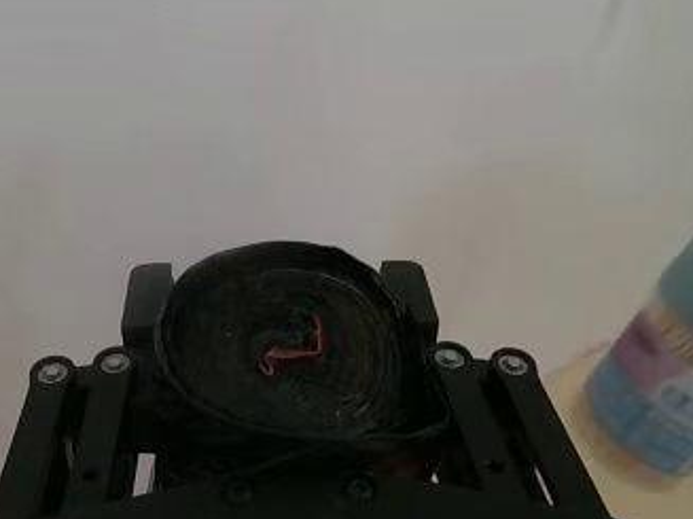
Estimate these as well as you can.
point [395, 420] distance to camera = 152 mm.
excess range of point [384, 58] relative to point [467, 437] = 209 mm.
point [386, 60] depth (from camera) = 358 mm.
